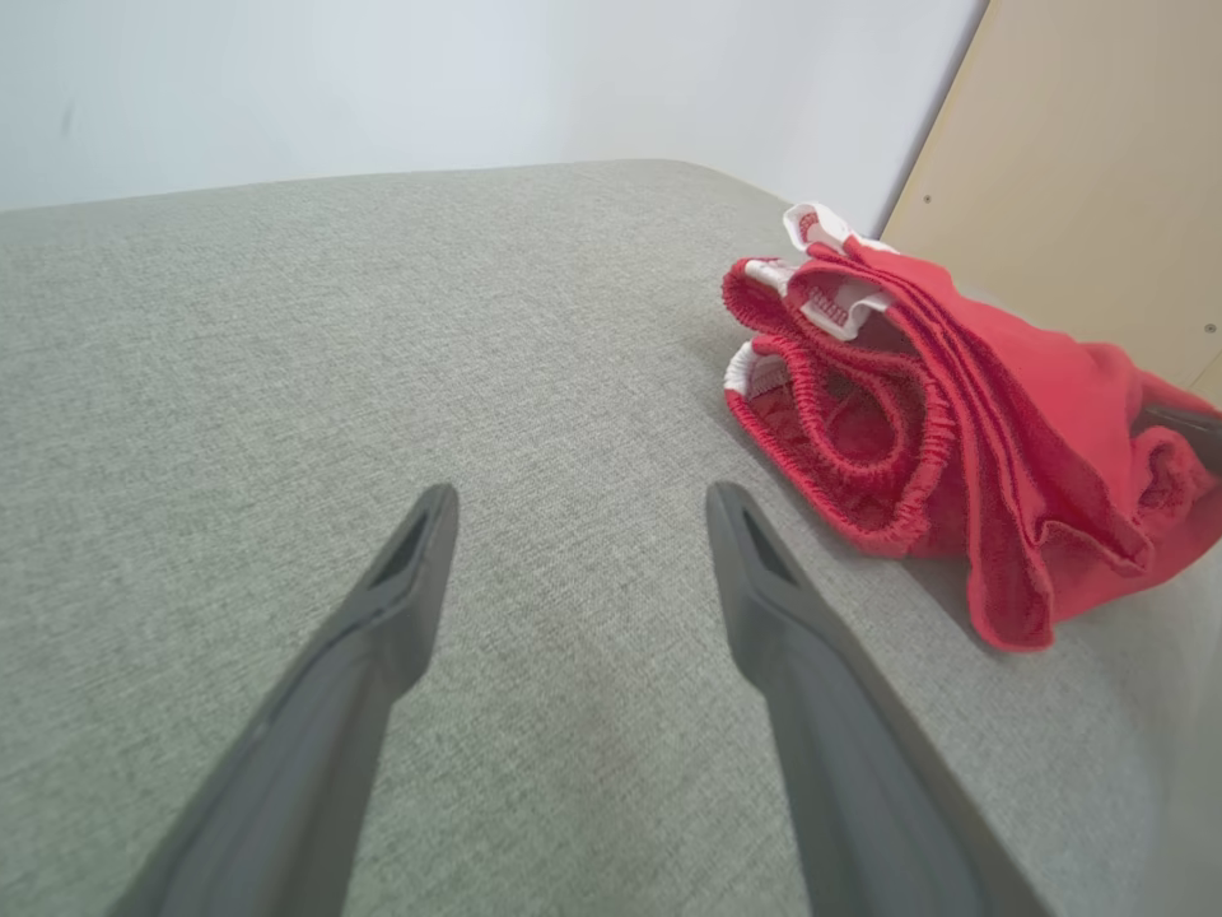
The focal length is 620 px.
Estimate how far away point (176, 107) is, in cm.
44.2
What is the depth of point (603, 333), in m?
0.254
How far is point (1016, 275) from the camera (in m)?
1.089
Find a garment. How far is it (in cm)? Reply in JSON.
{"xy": [957, 406], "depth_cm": 17.5}
